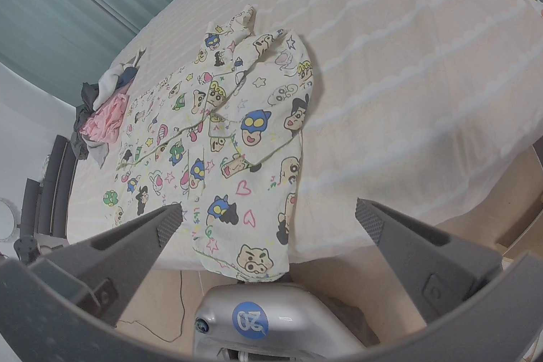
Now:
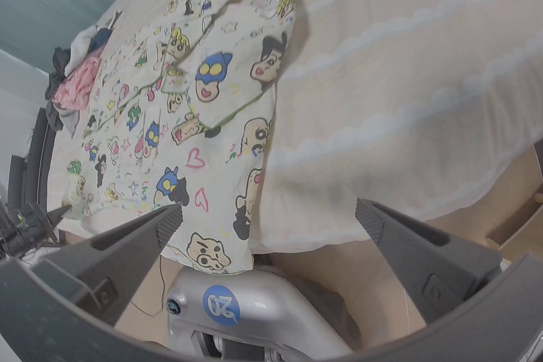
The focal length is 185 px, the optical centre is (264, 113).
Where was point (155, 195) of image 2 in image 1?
[206, 218]
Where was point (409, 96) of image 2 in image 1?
[395, 136]
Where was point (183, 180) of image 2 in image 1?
[233, 204]
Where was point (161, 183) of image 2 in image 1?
[212, 209]
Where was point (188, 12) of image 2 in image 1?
[218, 63]
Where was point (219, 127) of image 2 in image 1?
[260, 163]
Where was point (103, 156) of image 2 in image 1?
[144, 187]
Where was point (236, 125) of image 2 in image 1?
[274, 162]
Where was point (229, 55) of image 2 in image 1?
[269, 112]
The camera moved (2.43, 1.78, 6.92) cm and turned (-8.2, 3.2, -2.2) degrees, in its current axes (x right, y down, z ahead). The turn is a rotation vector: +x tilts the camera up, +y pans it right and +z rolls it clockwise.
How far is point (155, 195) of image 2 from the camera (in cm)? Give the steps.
In image 1: (206, 218)
Lens distortion: too large to triangulate
Depth by eye: about 18.6 cm
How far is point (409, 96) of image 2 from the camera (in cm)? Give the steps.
In image 1: (395, 136)
Lens distortion: too large to triangulate
Depth by eye: about 11.8 cm
